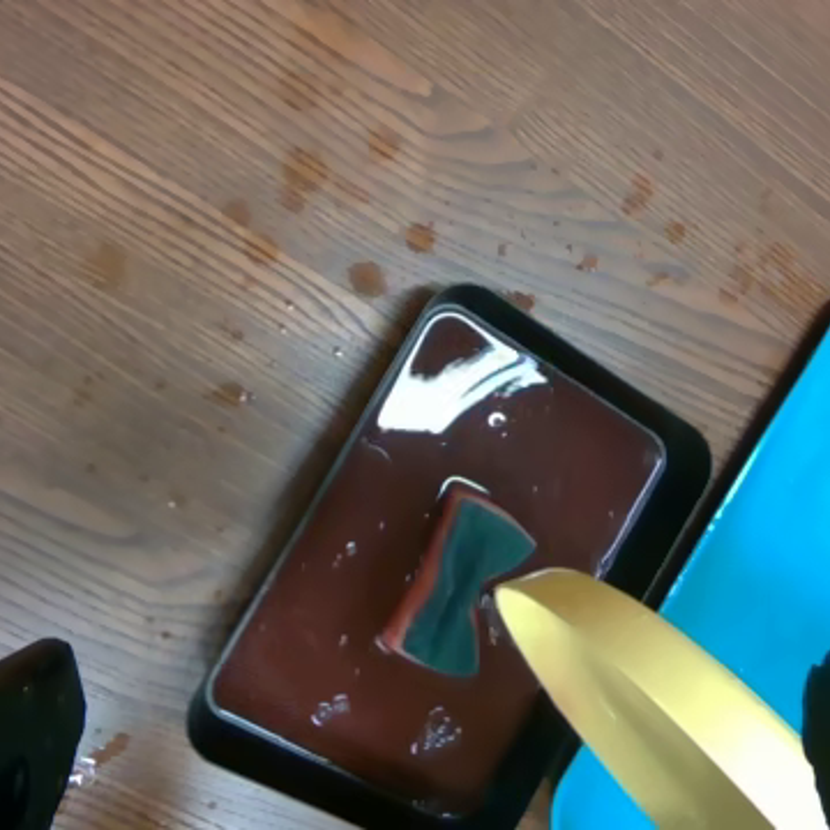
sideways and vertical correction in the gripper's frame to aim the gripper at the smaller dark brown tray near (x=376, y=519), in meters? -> left: 0.038 meters, then down: 0.160 meters
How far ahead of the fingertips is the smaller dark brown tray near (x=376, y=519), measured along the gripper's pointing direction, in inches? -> 10.8 inches
